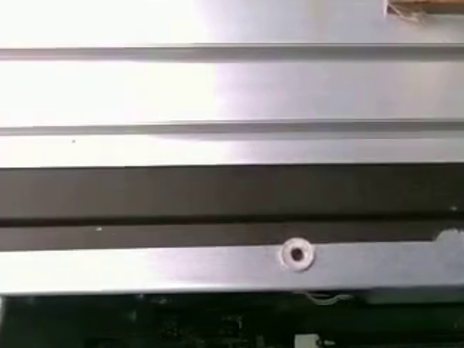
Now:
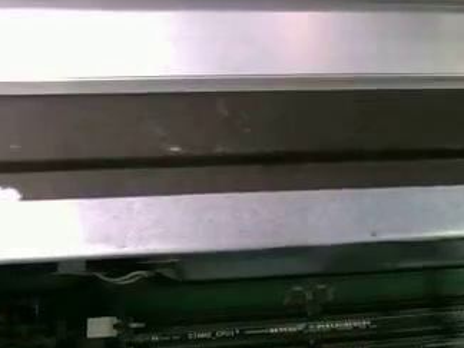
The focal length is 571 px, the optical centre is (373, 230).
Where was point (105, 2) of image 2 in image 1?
[286, 54]
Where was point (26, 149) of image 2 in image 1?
moved
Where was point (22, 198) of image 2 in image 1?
out of view
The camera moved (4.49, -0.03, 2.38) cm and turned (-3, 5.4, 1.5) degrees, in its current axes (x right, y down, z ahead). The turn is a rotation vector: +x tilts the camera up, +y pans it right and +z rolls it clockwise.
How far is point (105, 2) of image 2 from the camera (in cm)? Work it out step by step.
In image 1: (286, 54)
Lens distortion: small
With the camera's turn undone = (286, 54) rotated by (3, -5.4, -1.5) degrees = (223, 20)
Shift in x = 223 − 105 = 118 px
Pixels from centre = 223 − 373 = -150 px
Depth = (focal length × move right − pixels from centre × move ahead) / shift = (571 × 4.49 − (-150) × 2.38) / 118 = (2563.79 − (-357)) / 118 = 2920.79 / 118 = 24.8 cm
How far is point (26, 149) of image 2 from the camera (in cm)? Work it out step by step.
In image 1: it moved, so can't triangulate
Depth by eye ≈ 6.1 cm
